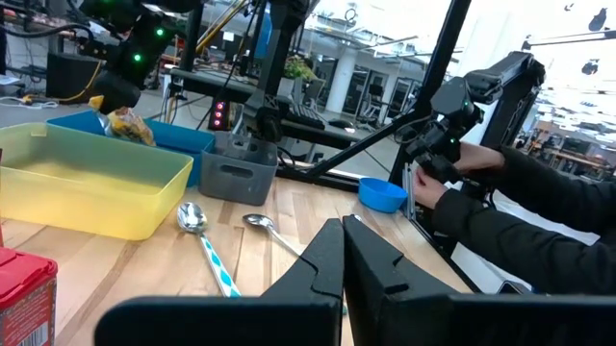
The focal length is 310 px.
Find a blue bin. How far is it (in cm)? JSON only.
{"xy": [383, 196], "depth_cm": 69.7}
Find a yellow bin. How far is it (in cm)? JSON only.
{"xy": [54, 193], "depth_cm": 35.4}
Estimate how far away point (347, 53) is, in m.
3.908
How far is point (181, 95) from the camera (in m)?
1.219
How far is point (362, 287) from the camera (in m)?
0.073
